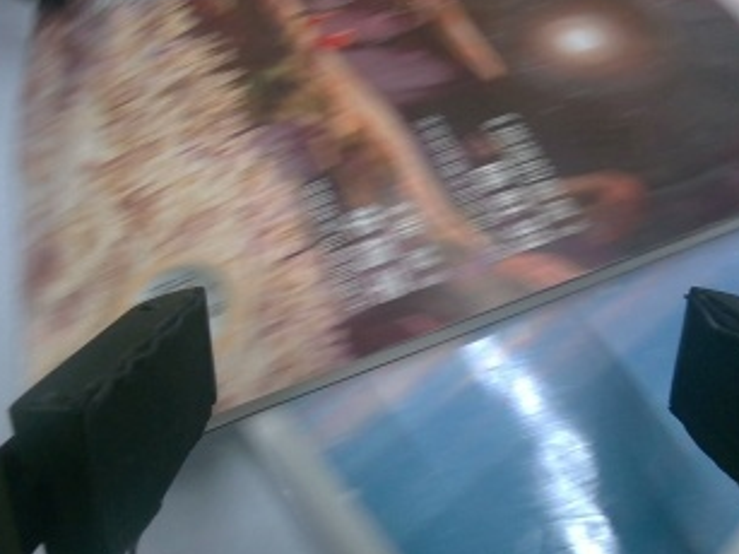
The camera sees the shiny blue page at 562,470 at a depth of 4.0 in.
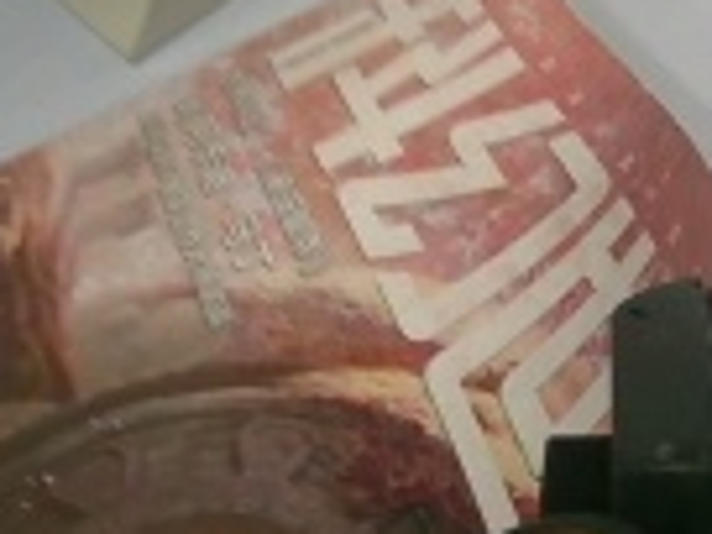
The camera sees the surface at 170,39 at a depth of 11.0 in.
